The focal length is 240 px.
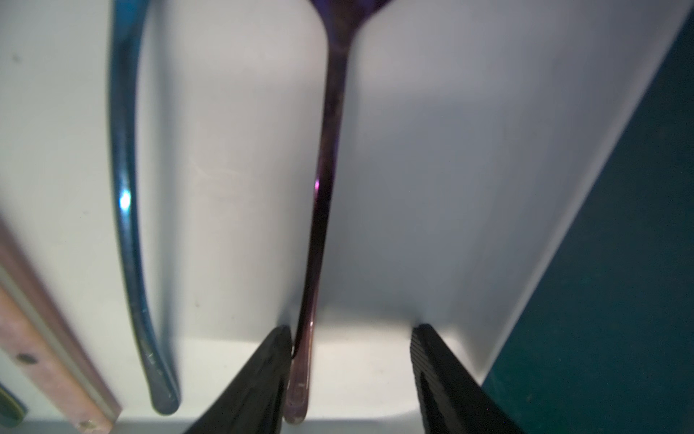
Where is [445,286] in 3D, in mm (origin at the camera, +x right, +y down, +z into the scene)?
(36, 25, 87)

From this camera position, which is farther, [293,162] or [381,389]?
[381,389]

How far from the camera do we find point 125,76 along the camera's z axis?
2.15 inches

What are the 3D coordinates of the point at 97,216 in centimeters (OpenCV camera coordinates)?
(-7.1, 0.2, 7.0)

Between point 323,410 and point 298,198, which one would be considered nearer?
point 298,198

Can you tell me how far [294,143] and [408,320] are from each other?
0.074 meters

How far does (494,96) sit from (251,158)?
64mm

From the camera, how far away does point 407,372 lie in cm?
10.8

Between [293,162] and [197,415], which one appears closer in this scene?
[293,162]

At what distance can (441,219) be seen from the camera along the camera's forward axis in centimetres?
7.6

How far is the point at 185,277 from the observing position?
0.080m

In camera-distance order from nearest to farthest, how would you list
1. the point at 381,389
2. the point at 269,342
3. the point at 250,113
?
the point at 250,113 < the point at 269,342 < the point at 381,389

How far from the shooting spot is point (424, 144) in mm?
65

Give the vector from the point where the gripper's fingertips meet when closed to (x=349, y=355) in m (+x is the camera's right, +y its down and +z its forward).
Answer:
(-0.003, 0.005, 0.006)

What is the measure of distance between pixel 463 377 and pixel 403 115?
0.226 feet

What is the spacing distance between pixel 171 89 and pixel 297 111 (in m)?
0.029

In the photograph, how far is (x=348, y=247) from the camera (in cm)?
7.8

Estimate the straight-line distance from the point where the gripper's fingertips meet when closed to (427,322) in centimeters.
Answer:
2.9

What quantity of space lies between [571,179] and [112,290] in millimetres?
150

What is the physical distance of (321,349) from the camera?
98 mm

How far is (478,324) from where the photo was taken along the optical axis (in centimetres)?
9.7

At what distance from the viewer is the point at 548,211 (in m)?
0.077

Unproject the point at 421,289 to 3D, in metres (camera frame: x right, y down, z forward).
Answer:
(0.027, 0.027, 0.087)

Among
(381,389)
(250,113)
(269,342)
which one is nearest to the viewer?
(250,113)

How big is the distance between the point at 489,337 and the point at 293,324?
8.1 cm

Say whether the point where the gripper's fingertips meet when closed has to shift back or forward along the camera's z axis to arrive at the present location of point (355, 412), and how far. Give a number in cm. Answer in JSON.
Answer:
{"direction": "forward", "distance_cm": 2.4}

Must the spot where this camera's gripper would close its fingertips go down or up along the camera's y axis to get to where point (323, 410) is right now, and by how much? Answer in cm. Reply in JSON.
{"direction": "down", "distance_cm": 3.9}
